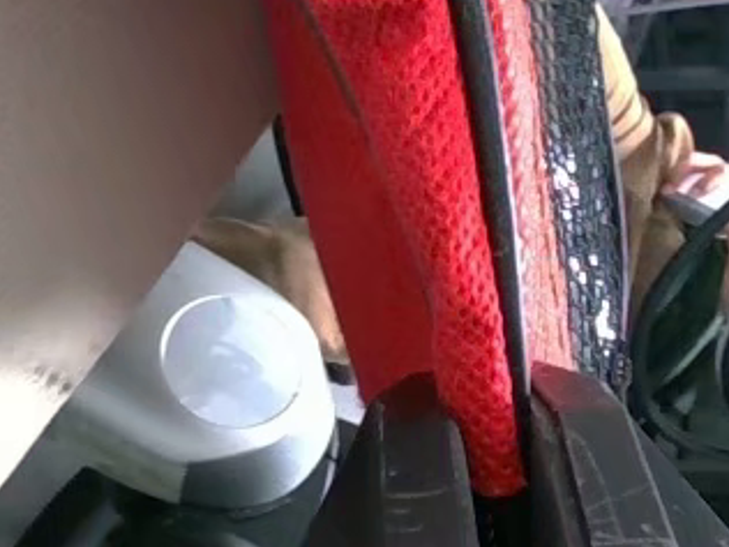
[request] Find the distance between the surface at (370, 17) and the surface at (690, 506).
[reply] 45 mm.
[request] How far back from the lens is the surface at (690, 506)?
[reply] 70 mm.
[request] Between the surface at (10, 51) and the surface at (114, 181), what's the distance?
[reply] 23 mm.
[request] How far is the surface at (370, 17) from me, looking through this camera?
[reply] 71 mm.
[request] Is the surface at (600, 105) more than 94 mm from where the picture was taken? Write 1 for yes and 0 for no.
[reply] 1
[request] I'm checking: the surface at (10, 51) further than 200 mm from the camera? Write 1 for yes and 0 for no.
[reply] 0
